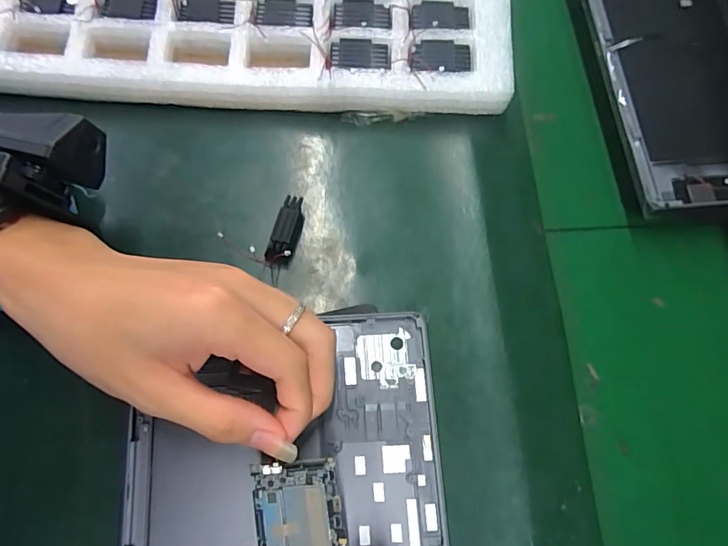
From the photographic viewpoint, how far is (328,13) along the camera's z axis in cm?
33.2

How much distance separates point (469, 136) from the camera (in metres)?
0.336

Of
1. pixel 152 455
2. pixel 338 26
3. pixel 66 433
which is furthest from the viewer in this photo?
pixel 338 26

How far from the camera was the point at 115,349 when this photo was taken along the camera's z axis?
19.2 cm

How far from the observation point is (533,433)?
0.280m

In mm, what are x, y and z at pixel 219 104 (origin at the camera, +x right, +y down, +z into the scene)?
(-102, -118, 329)

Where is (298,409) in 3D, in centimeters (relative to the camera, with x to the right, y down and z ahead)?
(-3.0, 6.2, 20.9)

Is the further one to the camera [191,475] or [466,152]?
[466,152]

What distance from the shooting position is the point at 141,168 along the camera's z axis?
0.313 m

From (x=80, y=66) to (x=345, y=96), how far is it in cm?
17.9

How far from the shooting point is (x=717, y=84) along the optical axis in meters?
0.349

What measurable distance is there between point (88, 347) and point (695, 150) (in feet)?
1.247

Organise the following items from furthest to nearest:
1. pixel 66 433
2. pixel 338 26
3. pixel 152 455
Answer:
pixel 338 26, pixel 66 433, pixel 152 455

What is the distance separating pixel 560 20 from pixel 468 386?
0.929 feet

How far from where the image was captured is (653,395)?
306mm

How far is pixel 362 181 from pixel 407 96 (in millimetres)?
61

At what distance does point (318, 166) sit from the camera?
0.325 meters

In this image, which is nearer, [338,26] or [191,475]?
[191,475]

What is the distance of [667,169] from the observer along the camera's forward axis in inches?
12.66

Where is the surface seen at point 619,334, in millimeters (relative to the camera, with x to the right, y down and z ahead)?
(164, 41, 311)

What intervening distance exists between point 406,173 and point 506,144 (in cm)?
7.0

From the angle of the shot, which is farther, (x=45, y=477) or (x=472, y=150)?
(x=472, y=150)

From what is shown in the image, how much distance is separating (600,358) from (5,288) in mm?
331
